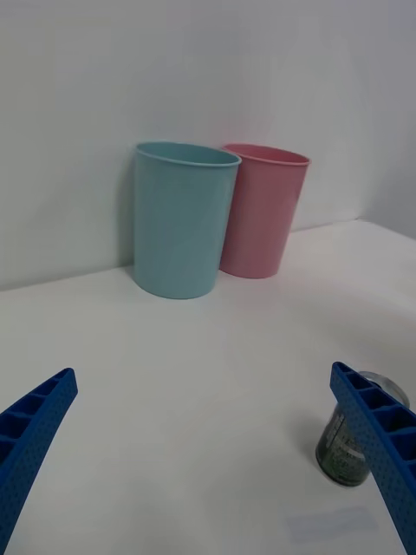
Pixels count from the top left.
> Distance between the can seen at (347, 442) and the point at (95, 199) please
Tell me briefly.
It's about 19.1 in.
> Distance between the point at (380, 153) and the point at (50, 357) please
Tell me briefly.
It's about 39.8 in.
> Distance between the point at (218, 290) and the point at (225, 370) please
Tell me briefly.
It's about 7.8 in.
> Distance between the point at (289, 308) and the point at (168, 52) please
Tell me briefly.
It's about 17.7 in.
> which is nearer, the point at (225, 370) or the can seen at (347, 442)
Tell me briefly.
That's the can seen at (347, 442).
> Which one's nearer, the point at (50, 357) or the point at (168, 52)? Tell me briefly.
The point at (50, 357) sits closer.
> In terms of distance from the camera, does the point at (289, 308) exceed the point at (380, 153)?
No.
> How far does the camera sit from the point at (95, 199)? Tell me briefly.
Estimated at 21.9 in.
